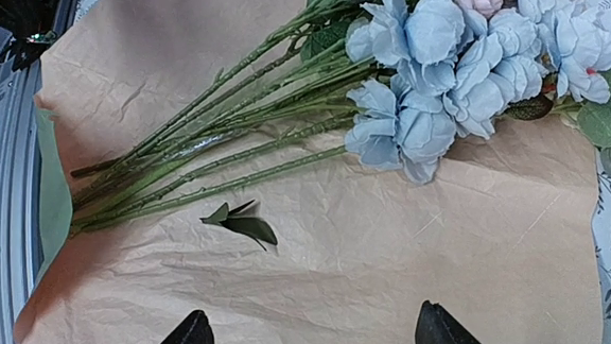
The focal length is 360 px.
Which half of the photo, left or right, would you crop off to keep the blue bloom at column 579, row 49? Answer: Left
Suppose the image is cut in two down the middle and only the left piece is saved. Is the blue bloom in the saved piece? Answer: No
